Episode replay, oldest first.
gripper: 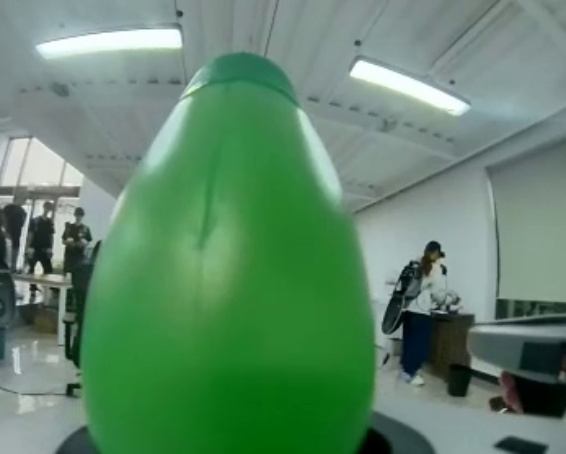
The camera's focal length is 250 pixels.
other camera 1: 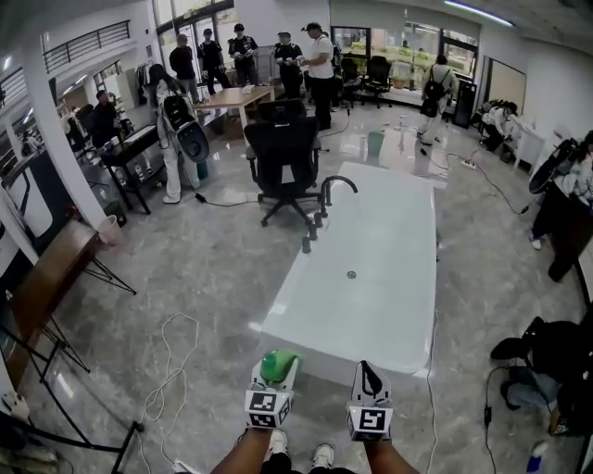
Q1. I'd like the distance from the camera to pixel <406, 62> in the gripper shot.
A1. about 1.93 m

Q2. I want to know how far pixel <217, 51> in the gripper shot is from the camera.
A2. about 1.90 m

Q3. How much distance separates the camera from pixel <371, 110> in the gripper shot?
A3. about 2.64 m

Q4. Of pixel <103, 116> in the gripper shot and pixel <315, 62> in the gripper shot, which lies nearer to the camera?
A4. pixel <315, 62> in the gripper shot

